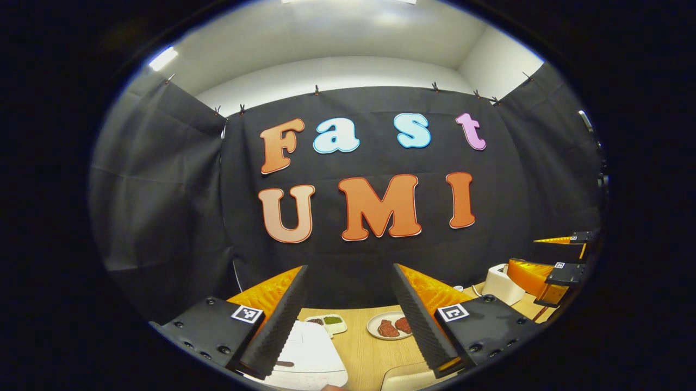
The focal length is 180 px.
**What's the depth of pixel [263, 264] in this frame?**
89.0 centimeters

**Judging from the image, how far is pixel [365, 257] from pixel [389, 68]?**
148.0 centimeters

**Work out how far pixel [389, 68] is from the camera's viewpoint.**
96.8 centimeters

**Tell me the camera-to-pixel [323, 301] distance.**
72.7 centimeters

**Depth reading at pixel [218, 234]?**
82.5 centimeters

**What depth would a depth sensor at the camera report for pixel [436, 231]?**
67.9 centimeters

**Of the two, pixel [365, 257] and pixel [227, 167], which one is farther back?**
pixel [227, 167]

